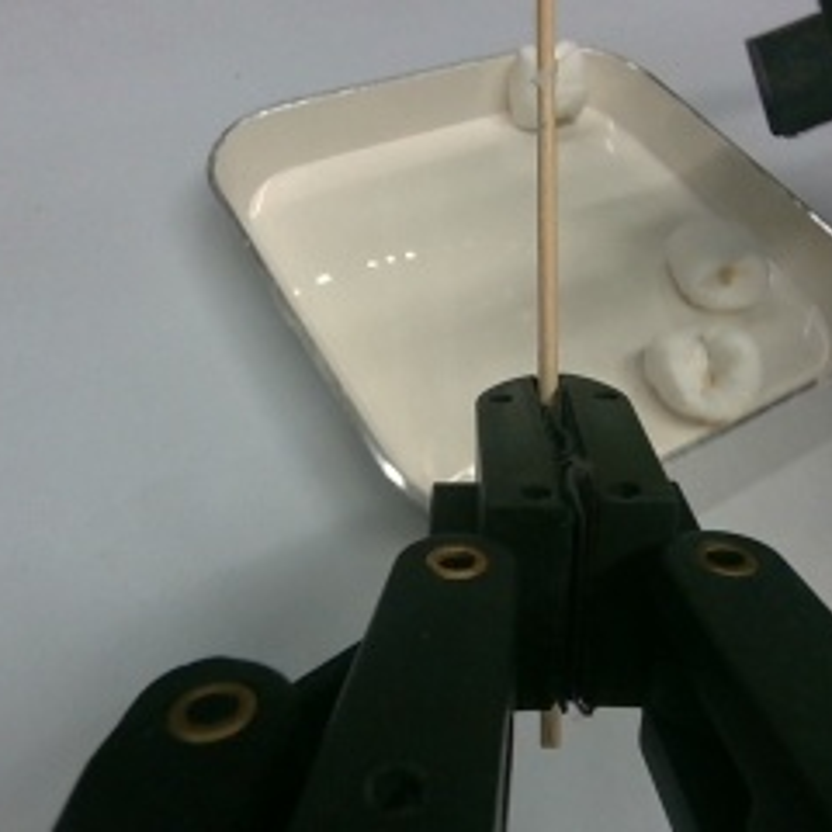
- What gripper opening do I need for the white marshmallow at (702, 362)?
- 1.1 inches.
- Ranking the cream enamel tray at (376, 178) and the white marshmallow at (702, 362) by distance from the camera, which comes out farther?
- The cream enamel tray.
